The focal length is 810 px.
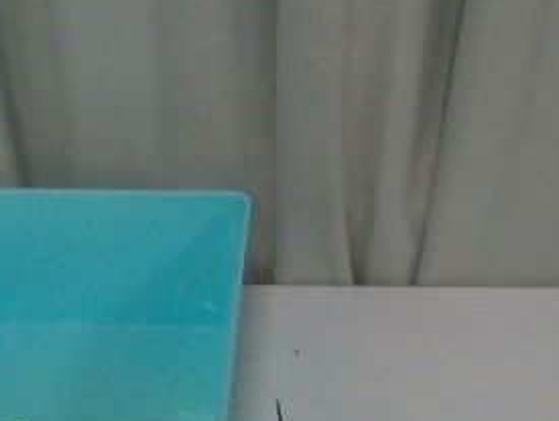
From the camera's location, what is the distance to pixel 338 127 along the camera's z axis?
531mm

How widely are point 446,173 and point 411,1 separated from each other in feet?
0.40

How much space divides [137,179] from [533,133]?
0.874ft

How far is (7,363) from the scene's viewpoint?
51.8 cm

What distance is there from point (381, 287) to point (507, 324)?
0.10 metres

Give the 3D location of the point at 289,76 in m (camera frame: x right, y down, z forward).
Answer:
(0.006, -0.083, 0.514)

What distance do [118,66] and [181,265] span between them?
133 mm

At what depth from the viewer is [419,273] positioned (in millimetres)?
609

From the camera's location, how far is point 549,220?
576 millimetres

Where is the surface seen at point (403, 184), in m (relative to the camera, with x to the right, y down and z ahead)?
(0.086, -0.018, 0.568)

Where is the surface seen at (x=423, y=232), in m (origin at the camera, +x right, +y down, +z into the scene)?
(0.106, 0.017, 0.598)

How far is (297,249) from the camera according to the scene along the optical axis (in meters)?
0.59

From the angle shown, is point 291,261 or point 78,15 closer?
point 78,15

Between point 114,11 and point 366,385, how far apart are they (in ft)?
0.91

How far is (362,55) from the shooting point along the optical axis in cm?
51.7

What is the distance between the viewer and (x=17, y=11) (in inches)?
19.91

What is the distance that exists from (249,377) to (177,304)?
0.244ft

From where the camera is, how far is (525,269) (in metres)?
0.60

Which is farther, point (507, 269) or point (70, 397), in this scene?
point (507, 269)

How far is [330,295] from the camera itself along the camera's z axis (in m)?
0.60
